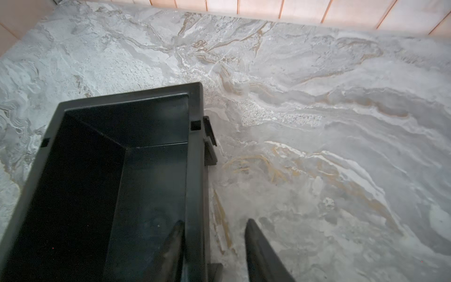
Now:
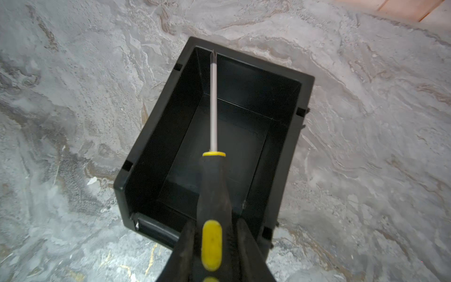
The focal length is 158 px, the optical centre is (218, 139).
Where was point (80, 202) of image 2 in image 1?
out of view
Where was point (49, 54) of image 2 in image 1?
hidden
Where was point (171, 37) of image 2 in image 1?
[238, 97]
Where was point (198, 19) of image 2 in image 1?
[267, 74]
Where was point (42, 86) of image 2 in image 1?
hidden
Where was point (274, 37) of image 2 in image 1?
[376, 89]
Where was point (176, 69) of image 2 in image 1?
moved
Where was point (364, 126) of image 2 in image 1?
out of view
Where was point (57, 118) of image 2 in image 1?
hidden
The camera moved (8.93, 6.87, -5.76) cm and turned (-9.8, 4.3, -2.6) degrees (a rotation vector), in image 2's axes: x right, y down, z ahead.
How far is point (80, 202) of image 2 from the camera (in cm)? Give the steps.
In image 1: out of view, so can't triangulate
Estimated depth: about 19.8 cm
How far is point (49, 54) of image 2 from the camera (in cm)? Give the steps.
In image 1: hidden, so can't triangulate
Estimated depth: about 25.5 cm
